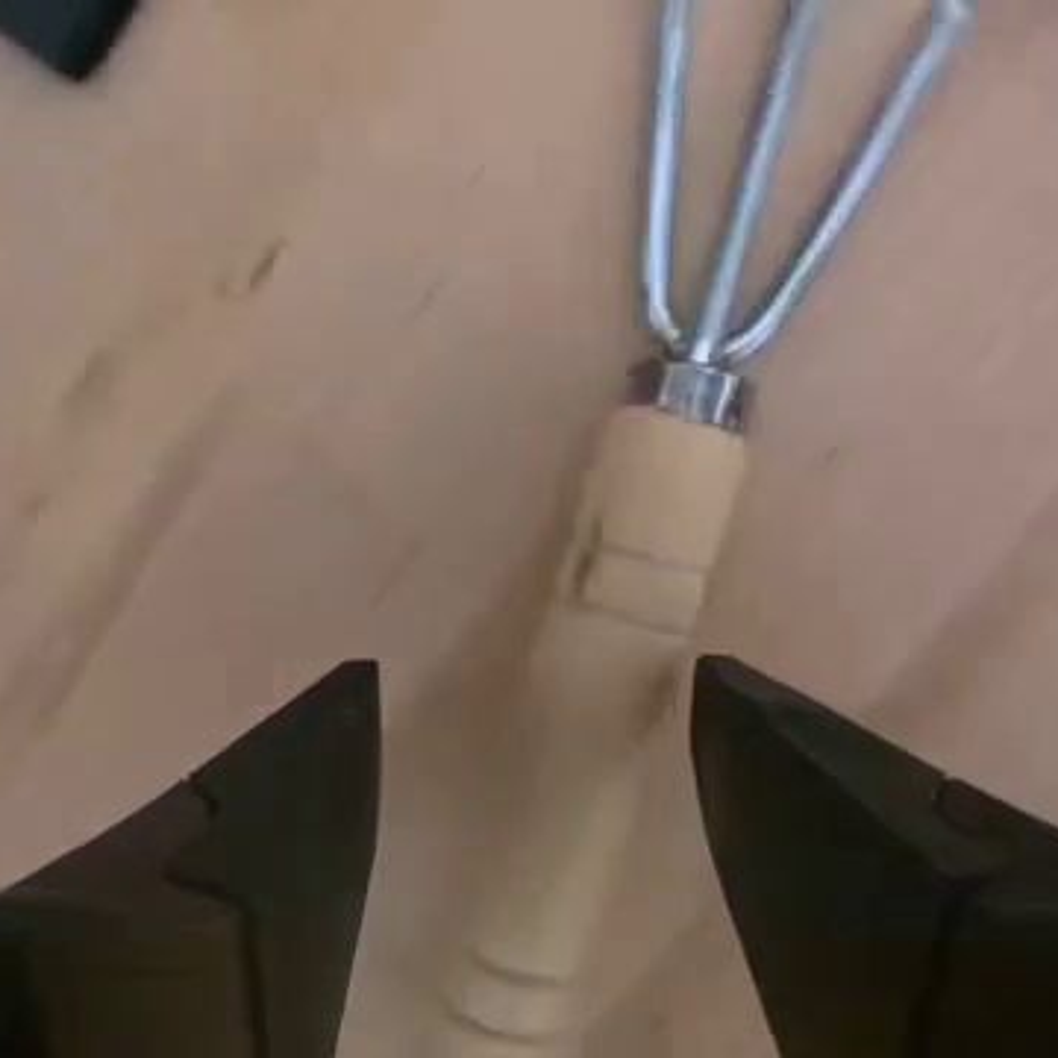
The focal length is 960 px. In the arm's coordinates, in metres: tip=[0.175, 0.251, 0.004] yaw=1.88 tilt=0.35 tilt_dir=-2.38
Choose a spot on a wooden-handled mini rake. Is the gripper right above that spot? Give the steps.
Wooden-handled mini rake: pixel (615, 636)
Spot straight below the gripper: (550, 678)
Gap right in the image ≈ 0.008 m
Gap up in the image ≈ 0.006 m
Image right, in the arm's axes = (cos(yaw), sin(yaw)) = (cos(1.88), sin(1.88)) = (-0.304, 0.953)
Image up, in the arm's axes = (-sin(yaw), cos(yaw)) = (-0.953, -0.304)
Move = gap right × image right + gap up × image up = 0.008 × (-0.304, 0.953) + 0.006 × (-0.953, -0.304) = (-0.008, 0.006) m
Target = tip + move = (0.175, 0.251) + (-0.008, 0.006) = (0.167, 0.257) m
Distance to move = √((-0.008)² + 0.006²) = 0.010 m
Lined up (within 0.02 m)? 0.010 < 0.02, so yes
